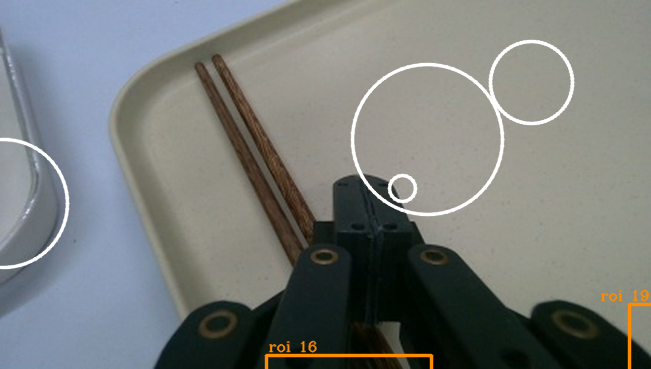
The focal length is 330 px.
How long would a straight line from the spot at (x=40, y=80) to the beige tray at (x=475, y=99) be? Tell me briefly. Roughly 20.2 cm in a straight line.
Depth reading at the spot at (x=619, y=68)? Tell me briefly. About 14.2 cm from the camera.
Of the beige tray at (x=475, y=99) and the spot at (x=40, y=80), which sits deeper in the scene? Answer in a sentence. The spot at (x=40, y=80) is further away.
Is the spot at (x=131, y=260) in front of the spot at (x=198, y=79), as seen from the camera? yes
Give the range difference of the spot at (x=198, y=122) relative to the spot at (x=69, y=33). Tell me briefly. -3.9 cm.
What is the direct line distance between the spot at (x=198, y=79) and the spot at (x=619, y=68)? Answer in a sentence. I'd say 18.4 cm.
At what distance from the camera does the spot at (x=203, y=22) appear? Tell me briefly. Maybe 17.6 cm.
